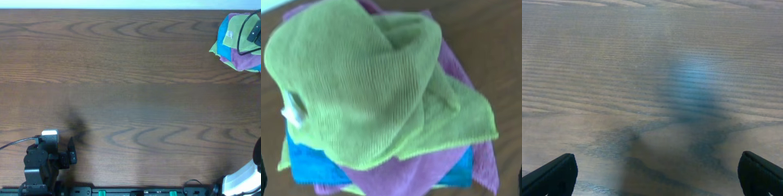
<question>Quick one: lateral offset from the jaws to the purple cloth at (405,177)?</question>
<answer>right by 1.3 centimetres</answer>
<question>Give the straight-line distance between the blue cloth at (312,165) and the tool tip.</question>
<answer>19.3 centimetres</answer>
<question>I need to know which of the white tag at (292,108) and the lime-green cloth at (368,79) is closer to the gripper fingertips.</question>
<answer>the lime-green cloth</answer>
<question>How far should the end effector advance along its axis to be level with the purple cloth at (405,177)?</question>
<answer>10.5 centimetres</answer>
